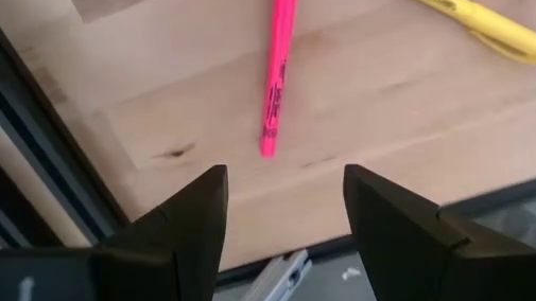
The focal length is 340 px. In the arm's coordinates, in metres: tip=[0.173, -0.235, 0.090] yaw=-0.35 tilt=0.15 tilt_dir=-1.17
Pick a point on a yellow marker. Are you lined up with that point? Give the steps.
Yellow marker: at (446, 2)
Where the gripper would land: (258, 80)
Gap right in the image: about 0.096 m
Gap up in the image: about 0.043 m
Image right, in the arm's axes = (cos(yaw), sin(yaw)) = (cos(-0.35), sin(-0.35)) = (0.939, -0.343)
Image up, in the arm's axes = (-sin(yaw), cos(yaw)) = (0.343, 0.939)
Move = gap right * image right + gap up * image up = 0.096 * (0.939, -0.343) + 0.043 * (0.343, 0.939) = (0.105, 0.007) m
Goal = tip + move = (0.173, -0.235) + (0.105, 0.007) = (0.278, -0.228) m
Distance to move = sqrt(0.105^2 + 0.007^2) = 0.105 m
Lined up (within 0.02 m)? 0.105 >= 0.02, so no
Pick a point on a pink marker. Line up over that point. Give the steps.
Pink marker: at (277, 35)
Where the gripper would land: (258, 80)
Gap right in the image: about 0.010 m
Gap up in the image: about 0.026 m
Image right, in the arm's axes = (cos(yaw), sin(yaw)) = (cos(-0.35), sin(-0.35)) = (0.939, -0.343)
Image up, in the arm's axes = (-sin(yaw), cos(yaw)) = (0.343, 0.939)
Move = gap right * image right + gap up * image up = 0.010 * (0.939, -0.343) + 0.026 * (0.343, 0.939) = (0.018, 0.021) m
Goal = tip + move = (0.173, -0.235) + (0.018, 0.021) = (0.191, -0.214) m
Distance to move = sqrt(0.018^2 + 0.021^2) = 0.028 m
Lined up before the move (within 0.02 m)? 0.028 >= 0.02, so no
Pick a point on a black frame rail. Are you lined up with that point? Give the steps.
Black frame rail: at (11, 110)
Where the gripper would land: (258, 80)
Gap right in the image: about -0.136 m
Gap up in the image: about -0.010 m
Image right, in the arm's axes = (cos(yaw), sin(yaw)) = (cos(-0.35), sin(-0.35)) = (0.939, -0.343)
Image up, in the arm's axes = (-sin(yaw), cos(yaw)) = (0.343, 0.939)
Move = gap right * image right + gap up * image up = -0.136 * (0.939, -0.343) + (-0.010) * (0.343, 0.939) = (-0.131, 0.037) m
Goal = tip + move = (0.173, -0.235) + (-0.131, 0.037) = (0.042, -0.198) m
Distance to move = sqrt((-0.131)^2 + 0.037^2) = 0.136 m
Lined up (within 0.02 m)? 0.136 >= 0.02, so no
